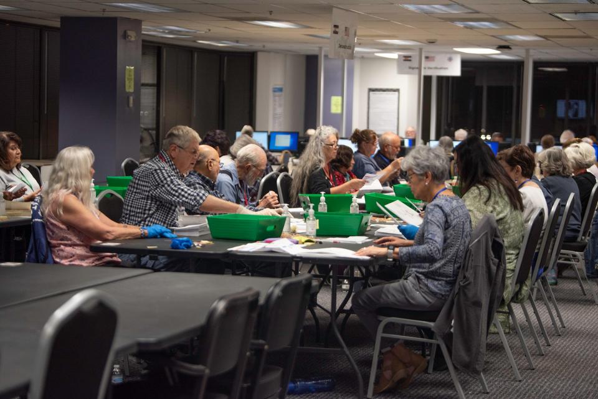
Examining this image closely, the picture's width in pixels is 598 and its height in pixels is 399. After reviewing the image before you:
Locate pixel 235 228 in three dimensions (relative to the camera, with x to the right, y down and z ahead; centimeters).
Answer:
(-33, 15, 445)

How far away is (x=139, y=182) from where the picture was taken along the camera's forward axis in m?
4.90

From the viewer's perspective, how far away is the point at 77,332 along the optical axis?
1828 millimetres

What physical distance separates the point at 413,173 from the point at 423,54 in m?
13.5

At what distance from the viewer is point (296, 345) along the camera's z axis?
2.81 metres

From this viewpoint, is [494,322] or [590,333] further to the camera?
[590,333]

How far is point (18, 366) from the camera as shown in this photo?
1938 mm

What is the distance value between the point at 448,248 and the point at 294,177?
9.15 ft

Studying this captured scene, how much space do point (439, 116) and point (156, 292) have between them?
775 inches

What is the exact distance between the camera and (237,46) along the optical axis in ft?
57.1

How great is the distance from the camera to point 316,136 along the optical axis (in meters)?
6.79

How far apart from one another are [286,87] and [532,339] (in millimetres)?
14648

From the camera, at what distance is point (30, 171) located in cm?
752

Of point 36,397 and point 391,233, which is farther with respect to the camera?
point 391,233

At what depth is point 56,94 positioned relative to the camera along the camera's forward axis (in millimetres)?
14078

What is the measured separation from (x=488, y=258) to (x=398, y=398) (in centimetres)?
86

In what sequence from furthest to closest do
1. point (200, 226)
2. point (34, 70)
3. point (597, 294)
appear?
point (34, 70)
point (597, 294)
point (200, 226)

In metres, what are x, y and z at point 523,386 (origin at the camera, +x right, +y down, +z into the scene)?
(1.19, 0.99, 4.54)

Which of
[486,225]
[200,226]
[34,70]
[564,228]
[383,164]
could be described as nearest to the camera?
[486,225]

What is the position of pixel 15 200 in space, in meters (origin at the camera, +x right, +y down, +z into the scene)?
(-1.90, 0.00, 5.73)

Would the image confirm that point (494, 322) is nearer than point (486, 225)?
No

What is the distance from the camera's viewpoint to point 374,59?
797 inches

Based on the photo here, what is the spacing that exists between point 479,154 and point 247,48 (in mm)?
13678
